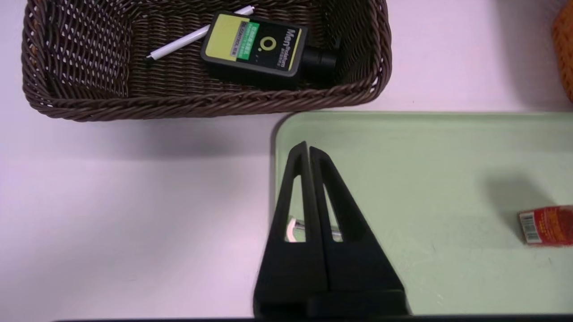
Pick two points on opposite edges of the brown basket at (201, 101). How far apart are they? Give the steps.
Real size ≈ 29.8 cm
Edge pixels: (21, 61), (391, 61)
Apparent size = 391 - 21 = 370 px
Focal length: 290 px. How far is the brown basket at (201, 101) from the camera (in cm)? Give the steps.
Distance from the camera = focal length · real size / apparent size = 290 · 29.8 / 370 = 23.4 cm
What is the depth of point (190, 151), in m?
0.320
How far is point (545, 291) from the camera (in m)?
0.271
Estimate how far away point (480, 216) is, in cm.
29.0
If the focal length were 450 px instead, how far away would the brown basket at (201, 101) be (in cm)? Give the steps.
Distance from the camera = focal length · real size / apparent size = 450 · 29.8 / 370 = 36.2 cm
